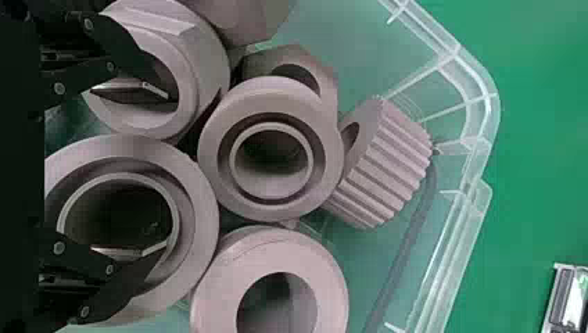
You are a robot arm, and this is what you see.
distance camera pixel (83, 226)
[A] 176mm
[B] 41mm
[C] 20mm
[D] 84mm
A
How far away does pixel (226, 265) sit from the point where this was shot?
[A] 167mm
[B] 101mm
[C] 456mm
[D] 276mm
A
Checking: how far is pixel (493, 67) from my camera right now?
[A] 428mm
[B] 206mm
A
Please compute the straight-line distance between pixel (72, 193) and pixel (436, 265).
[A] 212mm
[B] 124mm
A
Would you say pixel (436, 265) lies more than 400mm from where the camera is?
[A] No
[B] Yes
A
